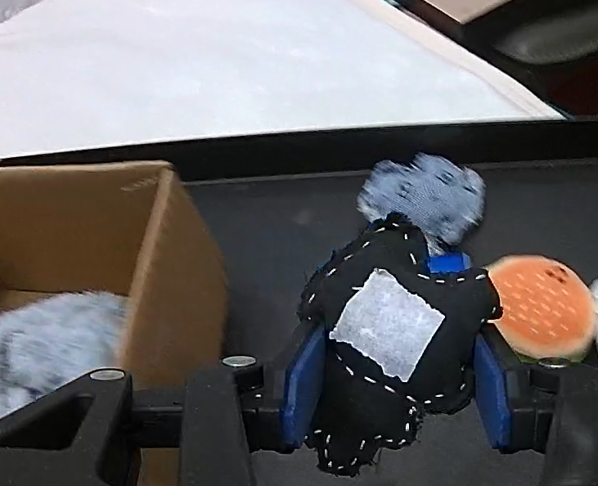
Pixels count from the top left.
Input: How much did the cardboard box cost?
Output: The photo doesn't show what the box cost, so I can't tell.
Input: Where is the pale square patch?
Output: On the black stitched item
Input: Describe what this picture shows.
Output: A gripper with blue pads is around a black fabric item with white stitching over a dark surface, with a cardboard box holding something fuzzy on the left and a grey-blue item and a round orange item nearby.
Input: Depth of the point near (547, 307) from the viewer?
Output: 25.2cm
